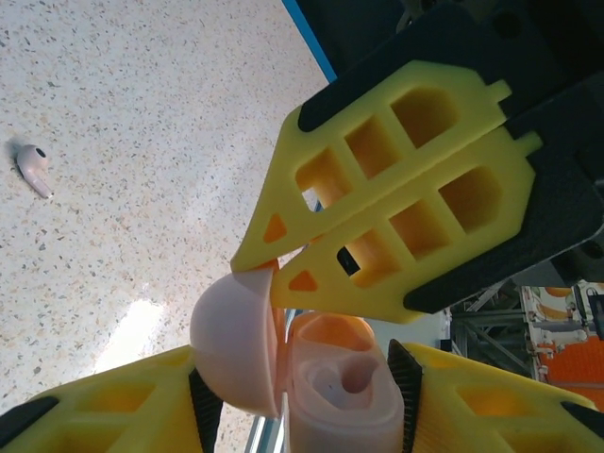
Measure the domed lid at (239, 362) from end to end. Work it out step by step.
True size ≈ 2.6 cm
Edges: (234, 274), (242, 410)
Apparent size = sqrt((242 - 234)^2 + (410 - 274)^2) = 136 px
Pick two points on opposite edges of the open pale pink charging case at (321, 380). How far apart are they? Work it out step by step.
True size ≈ 4.3 cm
Edges: (192, 311), (402, 423)
Apparent size = sqrt((402 - 192)^2 + (423 - 311)^2) = 238 px
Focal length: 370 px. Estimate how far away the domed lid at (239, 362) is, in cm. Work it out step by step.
Distance from the camera = focal length * true size / apparent size = 370 * 2.6 / 136 = 7.1 cm
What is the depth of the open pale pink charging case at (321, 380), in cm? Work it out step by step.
Distance from the camera = focal length * true size / apparent size = 370 * 4.3 / 238 = 6.7 cm
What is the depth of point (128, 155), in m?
0.282
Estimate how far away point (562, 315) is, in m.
2.715
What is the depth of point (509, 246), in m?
0.068
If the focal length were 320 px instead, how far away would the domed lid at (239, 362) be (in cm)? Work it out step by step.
Distance from the camera = focal length * true size / apparent size = 320 * 2.6 / 136 = 6.1 cm
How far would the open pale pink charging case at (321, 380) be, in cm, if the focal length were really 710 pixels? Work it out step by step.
Distance from the camera = focal length * true size / apparent size = 710 * 4.3 / 238 = 12.8 cm
